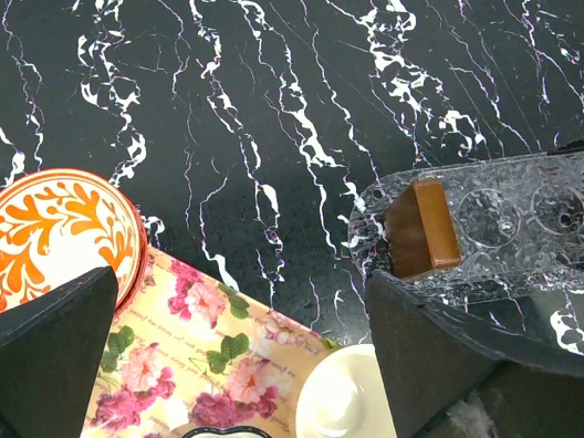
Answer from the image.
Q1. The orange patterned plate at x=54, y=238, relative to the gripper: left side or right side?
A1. left

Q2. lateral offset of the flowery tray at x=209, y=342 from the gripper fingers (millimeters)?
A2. 25 millimeters left

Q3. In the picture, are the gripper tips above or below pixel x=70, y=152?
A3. below

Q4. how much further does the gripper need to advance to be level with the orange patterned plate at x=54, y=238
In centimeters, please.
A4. 12.1 centimeters

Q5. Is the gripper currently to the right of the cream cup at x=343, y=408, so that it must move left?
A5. no

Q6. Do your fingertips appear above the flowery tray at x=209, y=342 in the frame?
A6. yes

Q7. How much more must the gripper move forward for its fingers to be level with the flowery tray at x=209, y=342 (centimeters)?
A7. 6.4 centimeters

